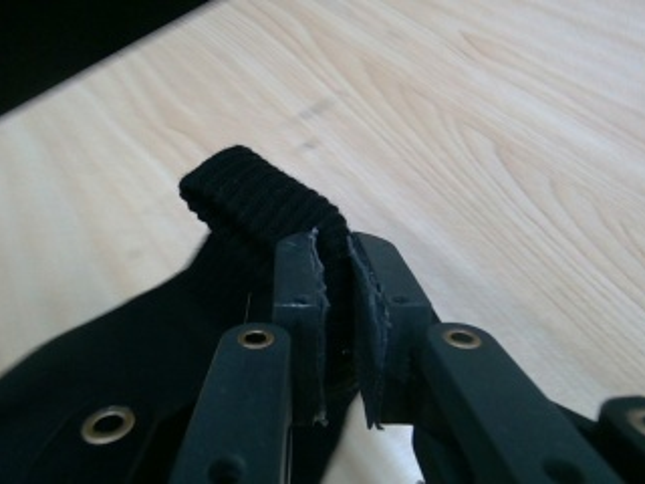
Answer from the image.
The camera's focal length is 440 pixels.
From where this photo was taken, how far away is the point at (273, 97)? I need it in mm. Tell me briefly. 247 mm.
I'd like to know the distance between the point at (543, 303) and the point at (256, 85). I need it in mm. Tell me briefly. That's roughly 188 mm.
Give me the depth of the point at (17, 43). I need it in mm. Tell me briefly. The point at (17, 43) sits about 316 mm away.
